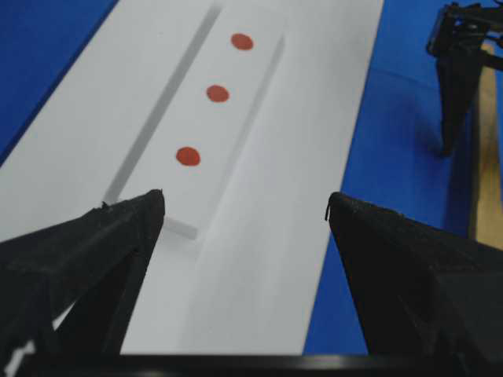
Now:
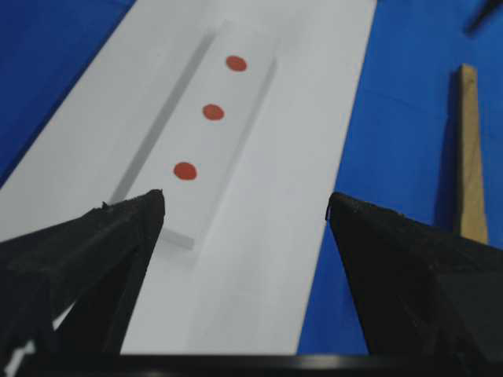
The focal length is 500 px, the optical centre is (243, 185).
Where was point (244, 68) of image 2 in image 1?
[251, 47]
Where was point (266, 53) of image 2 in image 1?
[274, 30]
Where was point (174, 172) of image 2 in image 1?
[177, 157]
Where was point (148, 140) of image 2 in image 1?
[150, 123]
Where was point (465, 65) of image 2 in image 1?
[483, 43]
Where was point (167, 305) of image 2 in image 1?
[168, 298]
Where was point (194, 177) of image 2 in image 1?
[197, 162]
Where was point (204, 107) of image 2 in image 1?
[208, 89]
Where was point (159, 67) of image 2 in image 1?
[161, 45]
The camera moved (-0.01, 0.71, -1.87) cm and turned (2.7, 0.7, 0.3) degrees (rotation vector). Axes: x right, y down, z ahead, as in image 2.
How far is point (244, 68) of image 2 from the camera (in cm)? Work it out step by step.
Same point in image 1: (251, 47)
Lens distortion: small
Corrected for the turn = (251, 47) rotated by (-2.7, -0.7, -0.3) degrees = (244, 72)
Disparity in y = 72 − 68 = 4 px, too small to triangulate
Depth ≈ 44.7 cm
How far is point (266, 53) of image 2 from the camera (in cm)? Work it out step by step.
Same point in image 1: (274, 30)
Lens distortion: small
Corrected for the turn = (274, 30) rotated by (-2.7, -0.7, -0.3) degrees = (267, 55)
Disparity in y = 55 − 53 = 2 px, too small to triangulate
Depth ≈ 46.5 cm
